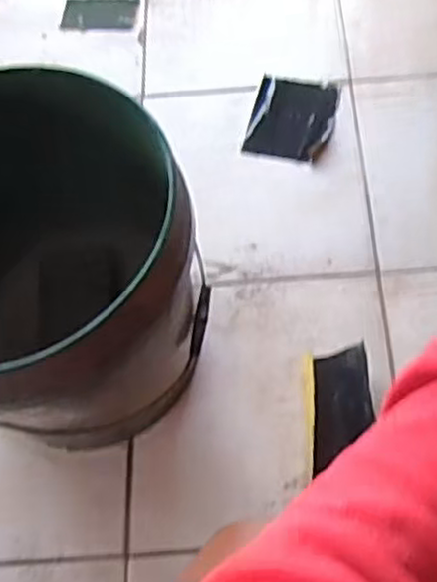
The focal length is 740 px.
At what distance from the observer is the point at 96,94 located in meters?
0.674

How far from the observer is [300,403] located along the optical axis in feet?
2.821

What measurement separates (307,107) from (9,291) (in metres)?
0.493

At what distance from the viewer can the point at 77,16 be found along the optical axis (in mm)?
1122

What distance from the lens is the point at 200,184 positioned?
0.971m

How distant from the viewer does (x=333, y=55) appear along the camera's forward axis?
1.036 meters

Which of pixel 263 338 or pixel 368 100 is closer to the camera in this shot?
pixel 263 338

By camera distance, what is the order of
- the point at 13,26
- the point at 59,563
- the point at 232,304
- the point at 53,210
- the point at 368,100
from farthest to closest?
the point at 13,26 → the point at 368,100 → the point at 232,304 → the point at 59,563 → the point at 53,210

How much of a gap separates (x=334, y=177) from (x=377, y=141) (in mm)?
81

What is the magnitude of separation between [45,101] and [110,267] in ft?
0.560

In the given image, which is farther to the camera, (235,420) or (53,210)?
(235,420)

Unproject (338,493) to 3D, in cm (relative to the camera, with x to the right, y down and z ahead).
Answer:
(5.0, 8.3, 31.1)

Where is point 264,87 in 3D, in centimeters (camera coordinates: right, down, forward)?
(6.5, -29.1, 102.8)

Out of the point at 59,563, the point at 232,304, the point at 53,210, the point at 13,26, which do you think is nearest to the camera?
the point at 53,210

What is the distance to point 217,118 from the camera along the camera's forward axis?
1.006 metres

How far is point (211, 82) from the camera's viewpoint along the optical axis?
1.036 m

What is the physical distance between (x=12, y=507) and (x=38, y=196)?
0.346 metres

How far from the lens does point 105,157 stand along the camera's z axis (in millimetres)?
715

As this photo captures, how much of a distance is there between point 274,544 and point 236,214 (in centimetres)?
67.5

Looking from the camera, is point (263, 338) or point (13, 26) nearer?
point (263, 338)

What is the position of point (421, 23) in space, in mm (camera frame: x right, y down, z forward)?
(299, -394, 1037)

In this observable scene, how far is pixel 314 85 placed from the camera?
1018mm

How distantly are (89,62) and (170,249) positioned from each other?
569 millimetres
